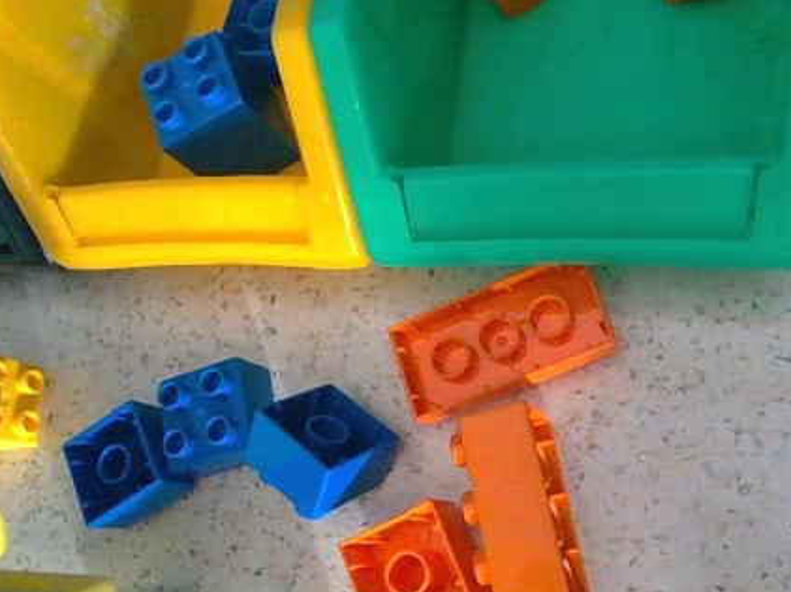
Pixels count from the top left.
With an aperture of 0.06m, is the gripper too narrow for the orange brick at 532,326? Reply YES or NO.
NO

Compared to the orange brick at 532,326, which way vertically is the blue brick at 320,448 in the image, down or up?
down

I need the orange brick at 532,326 at the blue brick at 320,448. Do I move it left or right in the picture?
left

Is the blue brick at 320,448 narrower than a width of 0.022m? Reply YES or NO.
NO

